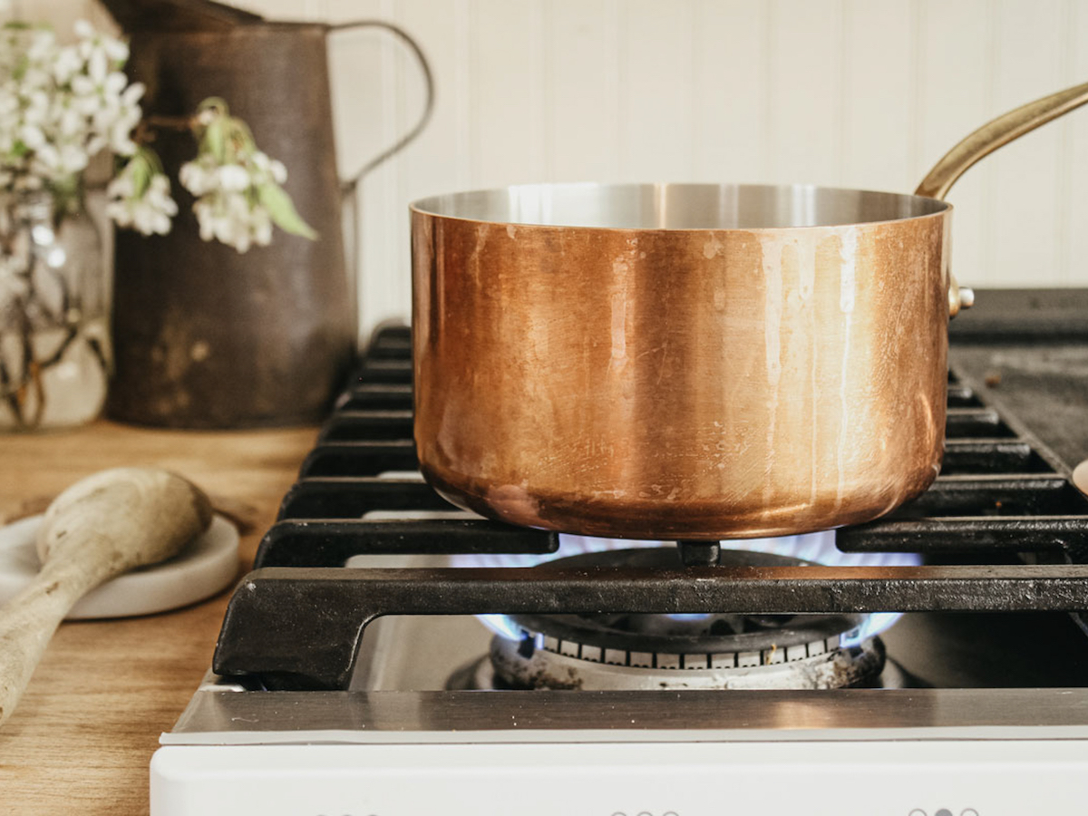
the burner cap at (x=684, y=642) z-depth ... 0.60 meters
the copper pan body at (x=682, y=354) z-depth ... 0.55 meters
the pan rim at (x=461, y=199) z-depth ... 0.69 meters
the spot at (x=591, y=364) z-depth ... 0.56 meters
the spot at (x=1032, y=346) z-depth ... 1.03 meters
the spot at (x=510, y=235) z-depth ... 0.57 meters
